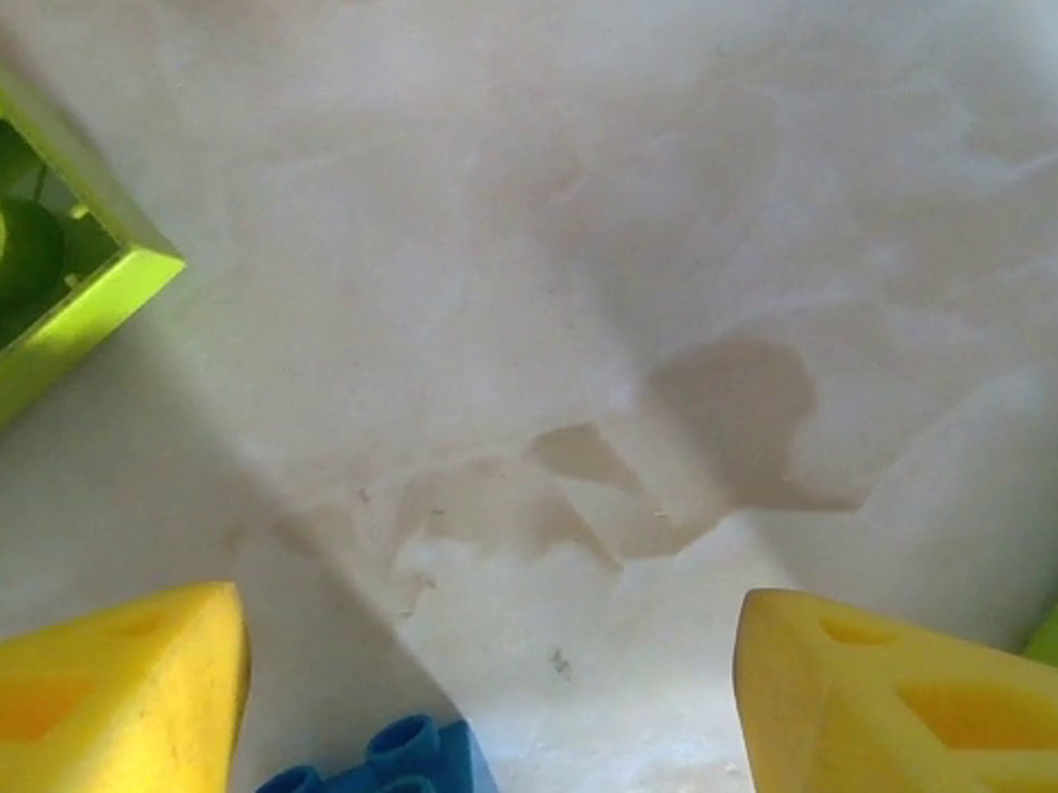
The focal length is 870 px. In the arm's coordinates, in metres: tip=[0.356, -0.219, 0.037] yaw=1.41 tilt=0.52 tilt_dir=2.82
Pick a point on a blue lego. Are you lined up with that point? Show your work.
Blue lego: pixel (422, 783)
Where the gripper would land: (473, 578)
Offset right in the picture ≈ -0.007 m
Offset up in the picture ≈ -0.020 m
Picture right, in the arm's axes = (cos(yaw), sin(yaw)) = (cos(1.41), sin(1.41)) = (0.160, 0.987)
Picture up, in the arm's axes = (-sin(yaw), cos(yaw)) = (-0.987, 0.160)
Move = offset right × picture right + offset up × picture up = -0.007 × (0.160, 0.987) + (-0.020) × (-0.987, 0.160) = (0.019, -0.010) m
Goal = tip + move = (0.356, -0.219) + (0.019, -0.010) = (0.375, -0.229) m
Distance to move = √(0.019² + (-0.010)²) = 0.021 m
Lined up (within 0.02 m)? 0.021 ≥ 0.02, so no
